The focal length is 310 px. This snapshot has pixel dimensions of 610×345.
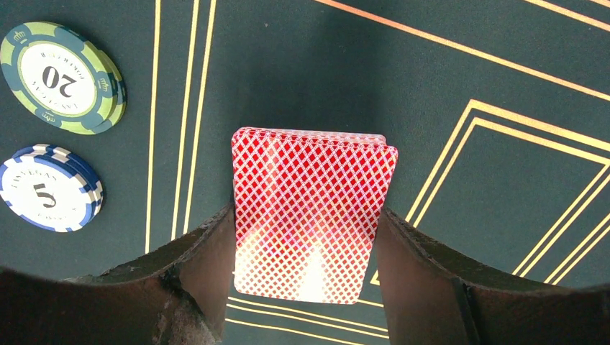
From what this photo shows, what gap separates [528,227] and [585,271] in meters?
0.049

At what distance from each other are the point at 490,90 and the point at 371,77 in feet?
0.154

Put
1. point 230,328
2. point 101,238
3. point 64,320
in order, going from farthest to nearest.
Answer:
point 230,328 → point 101,238 → point 64,320

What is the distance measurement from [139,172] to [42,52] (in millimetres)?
56

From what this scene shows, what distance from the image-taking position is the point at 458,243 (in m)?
0.158

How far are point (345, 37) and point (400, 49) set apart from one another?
0.068ft

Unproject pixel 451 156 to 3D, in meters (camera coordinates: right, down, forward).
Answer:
(0.061, -0.008, 0.135)

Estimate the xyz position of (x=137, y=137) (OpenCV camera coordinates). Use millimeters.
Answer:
(-75, -16, 134)

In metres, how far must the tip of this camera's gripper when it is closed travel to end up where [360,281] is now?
0.044

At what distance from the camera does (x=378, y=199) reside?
0.132 m

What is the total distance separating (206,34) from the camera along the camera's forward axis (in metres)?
0.113

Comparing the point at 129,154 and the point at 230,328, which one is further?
the point at 230,328

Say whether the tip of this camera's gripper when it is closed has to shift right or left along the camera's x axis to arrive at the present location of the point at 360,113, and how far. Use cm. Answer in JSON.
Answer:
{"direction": "right", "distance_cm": 2.2}

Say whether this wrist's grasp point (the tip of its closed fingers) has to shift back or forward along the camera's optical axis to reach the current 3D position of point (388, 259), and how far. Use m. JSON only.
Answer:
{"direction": "back", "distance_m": 0.029}

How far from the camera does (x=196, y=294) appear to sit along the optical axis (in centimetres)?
8.3

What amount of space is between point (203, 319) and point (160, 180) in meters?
0.077

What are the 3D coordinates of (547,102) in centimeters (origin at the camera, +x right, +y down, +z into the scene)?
(9.4, -2.9, 12.2)

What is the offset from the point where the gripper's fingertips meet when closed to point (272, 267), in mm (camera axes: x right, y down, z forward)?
(-17, 27, 0)

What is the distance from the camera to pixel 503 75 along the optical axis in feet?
0.386

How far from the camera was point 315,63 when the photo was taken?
0.117 meters

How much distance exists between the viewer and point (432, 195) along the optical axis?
5.70 inches

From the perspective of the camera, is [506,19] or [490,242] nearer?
[506,19]

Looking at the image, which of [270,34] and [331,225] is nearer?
[270,34]

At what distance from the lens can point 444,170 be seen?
0.138m

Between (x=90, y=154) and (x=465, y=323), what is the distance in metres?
0.155

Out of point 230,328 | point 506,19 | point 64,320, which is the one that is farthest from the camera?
point 230,328

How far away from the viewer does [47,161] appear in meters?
0.129
